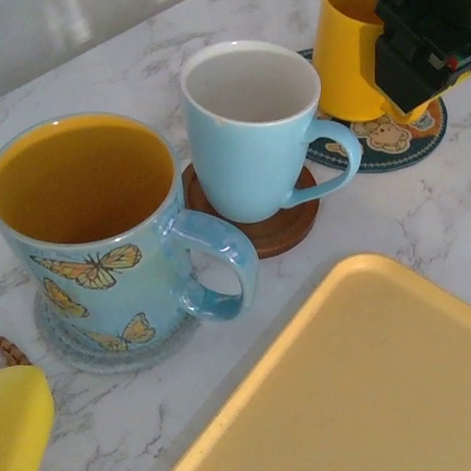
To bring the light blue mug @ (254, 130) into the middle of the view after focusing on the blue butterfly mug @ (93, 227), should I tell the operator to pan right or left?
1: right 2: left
1
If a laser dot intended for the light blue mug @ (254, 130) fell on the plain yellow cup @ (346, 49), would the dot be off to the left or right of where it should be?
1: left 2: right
2
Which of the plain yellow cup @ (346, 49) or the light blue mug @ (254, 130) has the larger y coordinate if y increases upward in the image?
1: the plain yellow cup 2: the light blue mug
1
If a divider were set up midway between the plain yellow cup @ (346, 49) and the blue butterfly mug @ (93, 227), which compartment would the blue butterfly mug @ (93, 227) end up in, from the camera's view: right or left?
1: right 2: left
2
